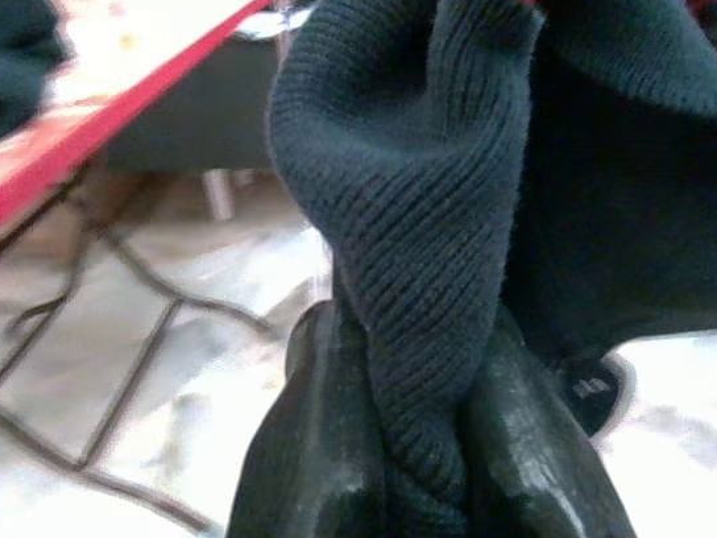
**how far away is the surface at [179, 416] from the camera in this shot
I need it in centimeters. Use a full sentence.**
By my estimate, the surface at [179, 416] is 99.7 centimeters from the camera.

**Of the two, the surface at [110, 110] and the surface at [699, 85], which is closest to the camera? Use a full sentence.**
In the depth comparison of the surface at [110, 110] and the surface at [699, 85], the closer one is the surface at [699, 85].

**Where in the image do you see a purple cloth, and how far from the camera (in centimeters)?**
The camera can't see the purple cloth from here.

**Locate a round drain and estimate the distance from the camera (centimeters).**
I don't see a round drain.

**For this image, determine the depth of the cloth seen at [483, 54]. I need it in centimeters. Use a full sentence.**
The distance between the lens and the cloth seen at [483, 54] is 5.8 centimeters.

